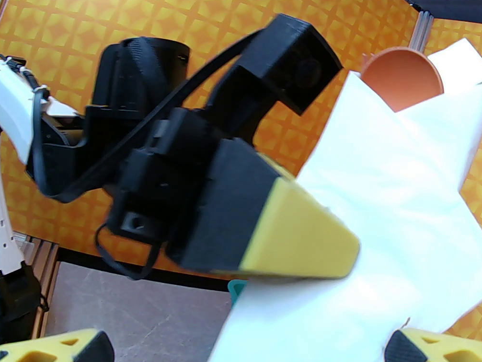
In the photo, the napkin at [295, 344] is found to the right of the gripper.
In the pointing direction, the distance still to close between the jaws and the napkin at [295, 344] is 0.9 centimetres.
